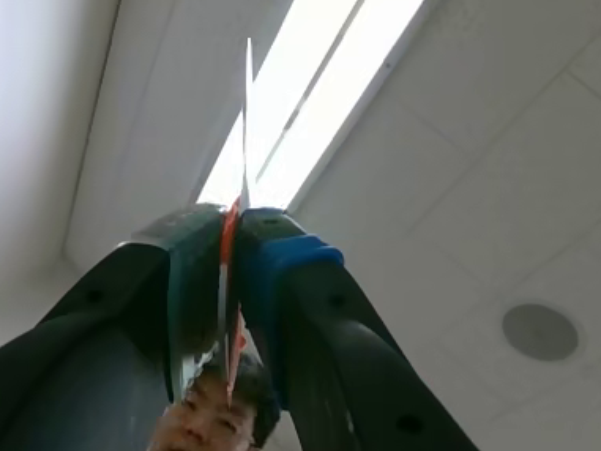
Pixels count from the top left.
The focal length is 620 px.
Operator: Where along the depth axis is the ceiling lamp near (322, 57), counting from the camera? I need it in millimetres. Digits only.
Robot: 1449
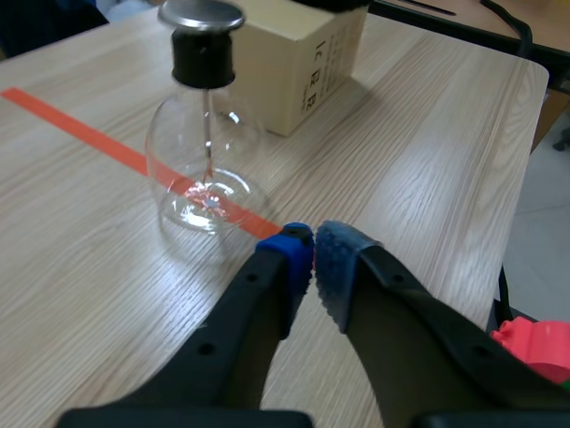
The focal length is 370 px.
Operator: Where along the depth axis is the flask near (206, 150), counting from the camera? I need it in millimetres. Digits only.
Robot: 252
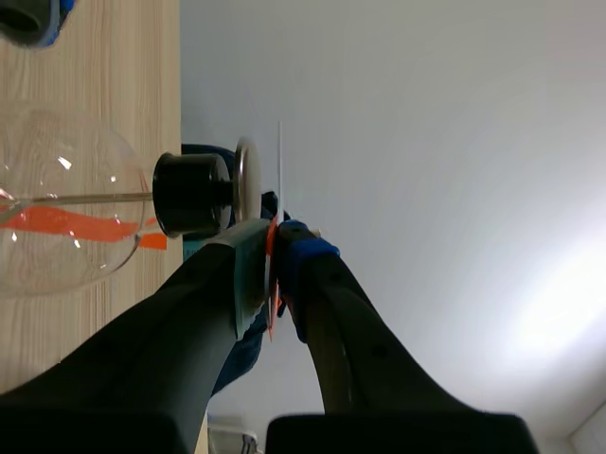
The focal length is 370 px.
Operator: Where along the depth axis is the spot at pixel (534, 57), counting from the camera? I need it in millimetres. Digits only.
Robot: 816
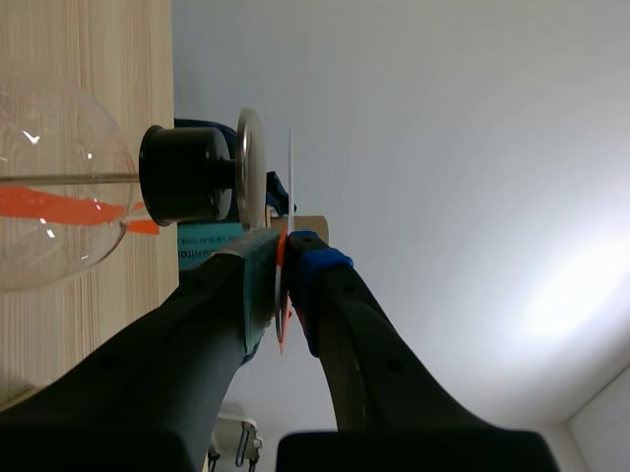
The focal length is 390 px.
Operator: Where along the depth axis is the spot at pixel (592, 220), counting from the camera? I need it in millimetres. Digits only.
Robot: 1147
